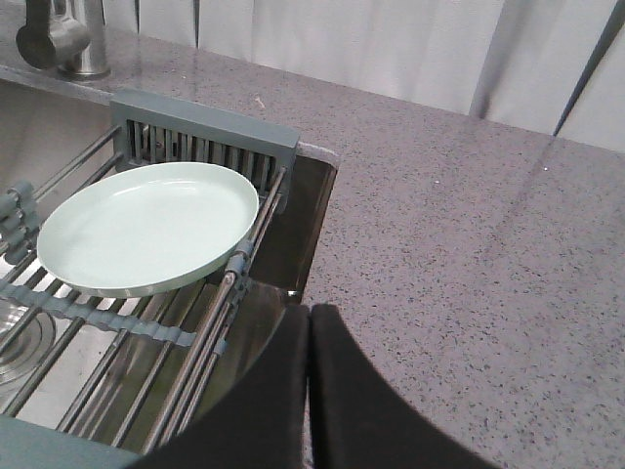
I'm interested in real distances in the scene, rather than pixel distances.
distance from the point at (341, 144) to the point at (301, 291) is roughly 21.9 centimetres
distance from the point at (361, 356) to the point at (207, 377) is roughly 23.5 centimetres
distance from the point at (194, 394) to the point at (449, 375) is roughly 15.6 centimetres
The distance from the camera to the point at (361, 356) is 9.1 centimetres.
The point at (207, 377) has a depth from the camera of 30.3 centimetres.
